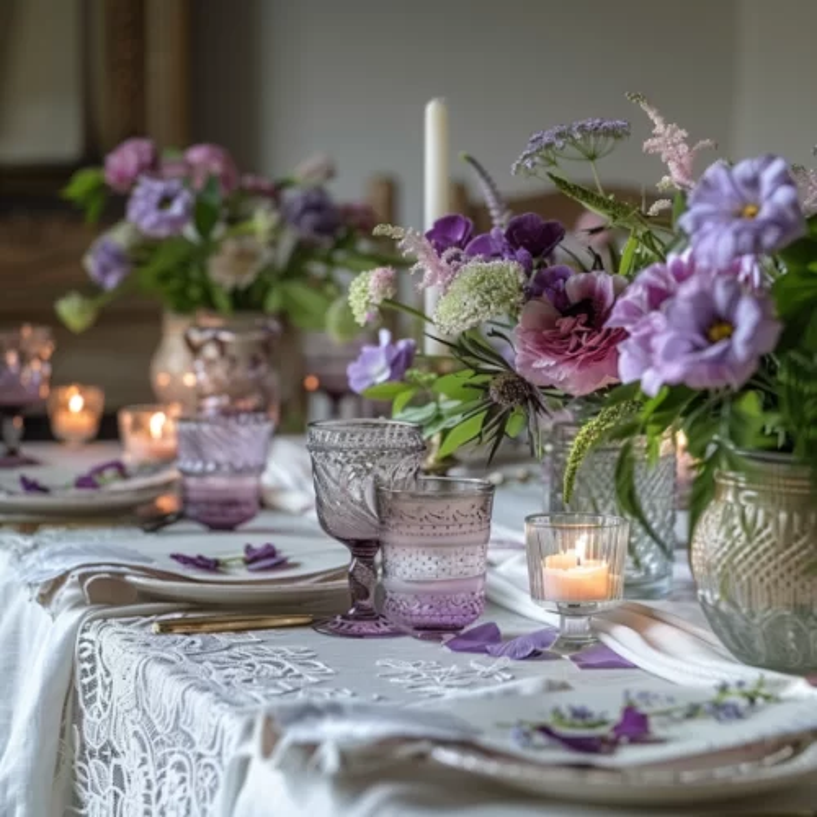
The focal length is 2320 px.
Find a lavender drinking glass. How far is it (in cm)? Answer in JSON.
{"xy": [357, 502], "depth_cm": 154.4}
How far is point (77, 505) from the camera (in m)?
2.001
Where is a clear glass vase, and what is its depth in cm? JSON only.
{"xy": [605, 502], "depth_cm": 165.9}
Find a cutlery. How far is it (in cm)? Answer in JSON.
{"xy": [227, 623], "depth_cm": 151.5}
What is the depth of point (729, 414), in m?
1.335
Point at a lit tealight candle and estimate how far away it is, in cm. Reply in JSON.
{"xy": [575, 575], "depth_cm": 144.2}
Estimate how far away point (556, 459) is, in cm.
168.5
